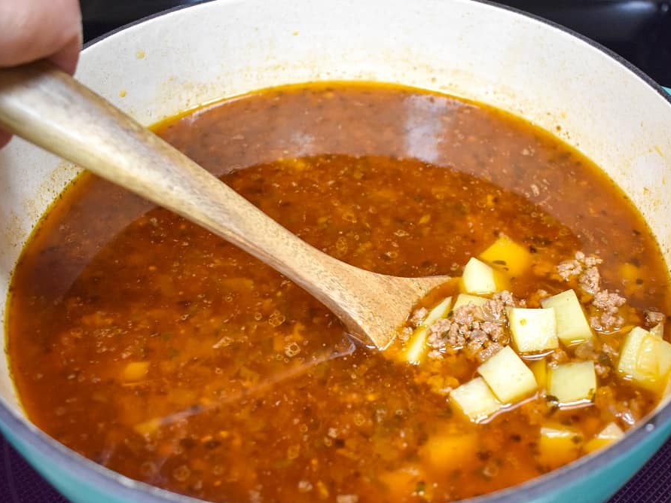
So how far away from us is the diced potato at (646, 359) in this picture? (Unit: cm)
The diced potato at (646, 359) sits about 44.3 centimetres away.
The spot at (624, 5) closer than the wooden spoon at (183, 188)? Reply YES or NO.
NO
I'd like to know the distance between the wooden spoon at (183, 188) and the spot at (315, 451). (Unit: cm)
Close to 10.0 centimetres.
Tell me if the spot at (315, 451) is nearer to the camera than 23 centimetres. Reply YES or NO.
NO
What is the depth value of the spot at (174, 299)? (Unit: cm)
46.6 centimetres.
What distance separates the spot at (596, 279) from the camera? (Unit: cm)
The camera is 47.3 centimetres from the spot at (596, 279).
